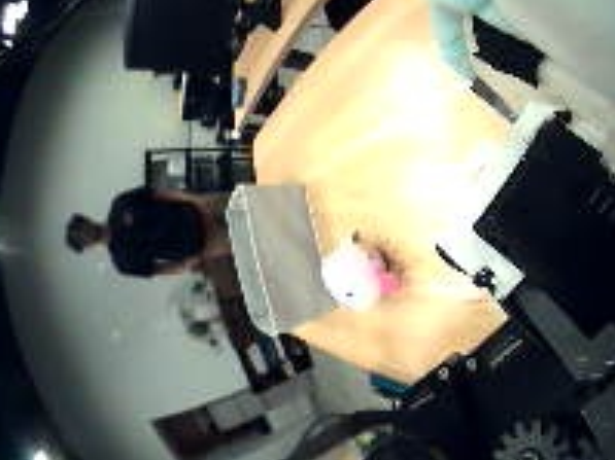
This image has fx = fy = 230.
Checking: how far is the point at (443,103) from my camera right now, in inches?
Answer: 9.6 in.
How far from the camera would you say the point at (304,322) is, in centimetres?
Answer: 52.0 cm.
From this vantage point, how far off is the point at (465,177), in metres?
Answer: 0.241 m.
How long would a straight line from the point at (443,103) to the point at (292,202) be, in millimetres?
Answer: 398 mm.
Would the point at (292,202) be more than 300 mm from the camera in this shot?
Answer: Yes.
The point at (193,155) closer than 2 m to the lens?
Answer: No.
